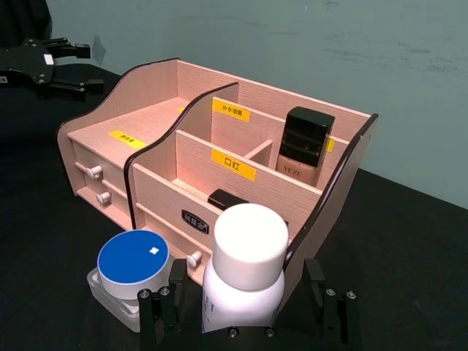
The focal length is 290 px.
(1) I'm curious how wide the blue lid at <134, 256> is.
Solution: 5.3 centimeters
